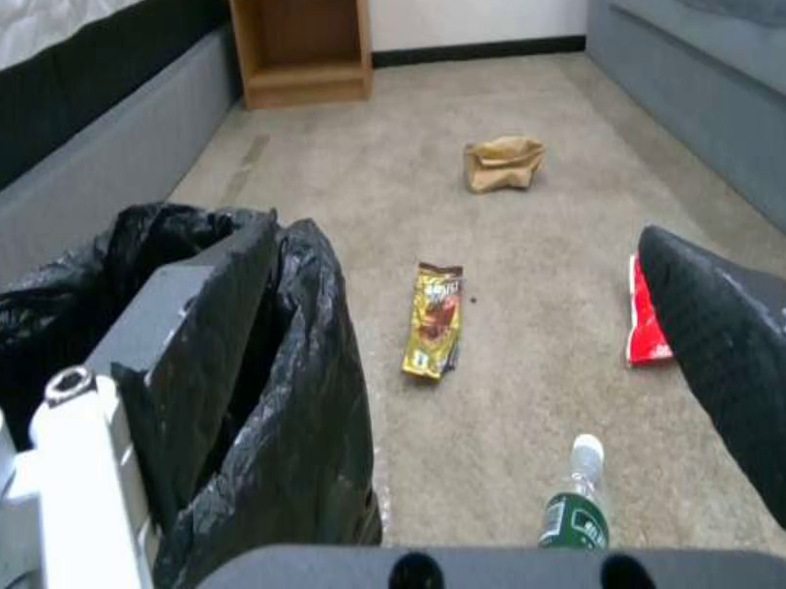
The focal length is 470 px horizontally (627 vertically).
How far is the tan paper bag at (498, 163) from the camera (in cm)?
105.1
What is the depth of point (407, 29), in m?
1.79
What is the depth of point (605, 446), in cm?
56.2
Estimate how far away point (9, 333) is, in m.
0.32
